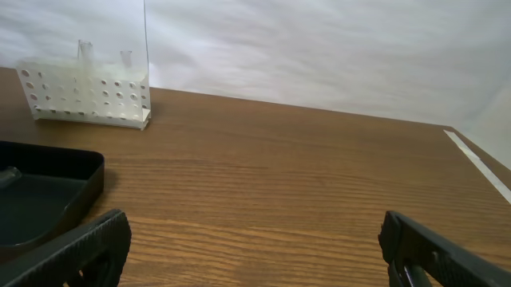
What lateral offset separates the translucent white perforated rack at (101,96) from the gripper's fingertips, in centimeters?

left by 26.9 centimeters

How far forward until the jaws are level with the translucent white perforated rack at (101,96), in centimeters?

30.9 centimeters

